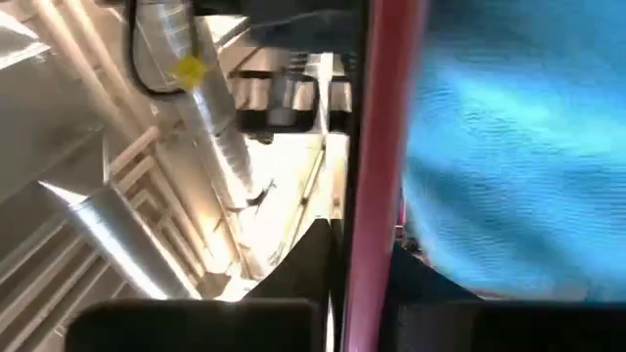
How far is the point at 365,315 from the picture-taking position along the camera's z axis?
2.69 inches

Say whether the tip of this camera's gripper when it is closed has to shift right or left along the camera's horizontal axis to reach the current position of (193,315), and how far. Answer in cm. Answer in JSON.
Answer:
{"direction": "left", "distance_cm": 2.4}

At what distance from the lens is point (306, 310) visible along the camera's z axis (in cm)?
3.5

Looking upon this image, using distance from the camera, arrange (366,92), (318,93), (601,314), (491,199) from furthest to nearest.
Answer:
(318,93) > (491,199) > (366,92) > (601,314)

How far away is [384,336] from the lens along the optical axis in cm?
6.7

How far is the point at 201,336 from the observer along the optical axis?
37mm

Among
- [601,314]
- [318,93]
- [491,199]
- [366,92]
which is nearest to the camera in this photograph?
[601,314]

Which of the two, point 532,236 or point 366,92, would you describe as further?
point 532,236

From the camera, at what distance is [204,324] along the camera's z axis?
0.118 ft

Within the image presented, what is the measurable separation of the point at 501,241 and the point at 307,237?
0.286 ft

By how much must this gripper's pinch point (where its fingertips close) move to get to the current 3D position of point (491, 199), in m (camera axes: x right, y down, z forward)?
(0.058, -0.011, 0.012)

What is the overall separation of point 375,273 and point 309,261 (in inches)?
0.62

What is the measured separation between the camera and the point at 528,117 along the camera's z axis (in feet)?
0.350

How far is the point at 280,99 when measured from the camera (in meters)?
0.196

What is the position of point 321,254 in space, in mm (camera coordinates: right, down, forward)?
(2, 19, 78)

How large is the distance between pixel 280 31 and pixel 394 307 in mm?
132

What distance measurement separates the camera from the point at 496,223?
125 mm

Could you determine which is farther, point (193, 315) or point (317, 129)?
point (317, 129)

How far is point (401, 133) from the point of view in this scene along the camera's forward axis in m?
0.058

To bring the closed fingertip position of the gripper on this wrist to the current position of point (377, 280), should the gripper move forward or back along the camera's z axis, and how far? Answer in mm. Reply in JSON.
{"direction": "back", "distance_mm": 43}

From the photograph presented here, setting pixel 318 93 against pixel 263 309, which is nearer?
pixel 263 309

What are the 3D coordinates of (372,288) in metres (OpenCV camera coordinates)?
(0.012, 0.023, 0.067)

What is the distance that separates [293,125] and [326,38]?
0.064 m

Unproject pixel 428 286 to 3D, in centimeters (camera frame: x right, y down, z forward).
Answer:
(2.2, 2.1, 6.2)

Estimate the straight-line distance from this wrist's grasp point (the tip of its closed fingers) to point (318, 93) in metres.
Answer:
0.118

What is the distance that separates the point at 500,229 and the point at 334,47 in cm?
11.0
